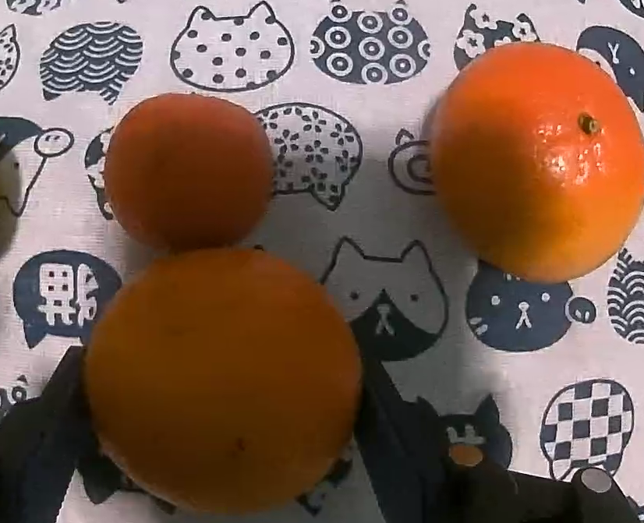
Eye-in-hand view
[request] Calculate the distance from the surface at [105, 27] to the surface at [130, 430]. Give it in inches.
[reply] Roughly 5.5 in.
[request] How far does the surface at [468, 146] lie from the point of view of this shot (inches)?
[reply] Roughly 4.5 in.
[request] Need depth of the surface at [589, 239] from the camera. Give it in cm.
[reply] Roughly 10.7 cm.
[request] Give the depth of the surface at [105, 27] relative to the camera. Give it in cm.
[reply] Roughly 14.7 cm.
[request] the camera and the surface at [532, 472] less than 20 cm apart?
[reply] Yes.
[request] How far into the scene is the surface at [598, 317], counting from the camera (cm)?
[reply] Roughly 14.5 cm.
